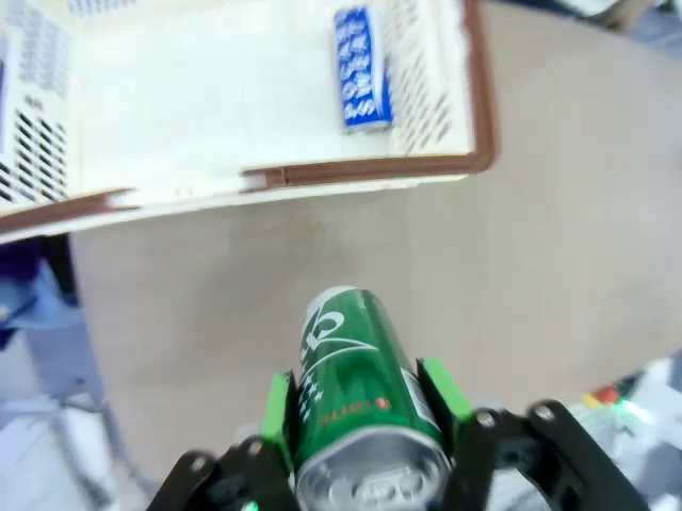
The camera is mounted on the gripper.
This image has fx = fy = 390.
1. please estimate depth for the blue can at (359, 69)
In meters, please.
0.350
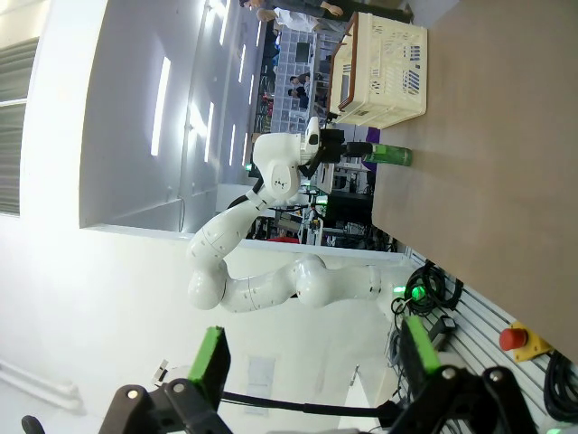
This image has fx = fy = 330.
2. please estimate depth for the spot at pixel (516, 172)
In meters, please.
0.409
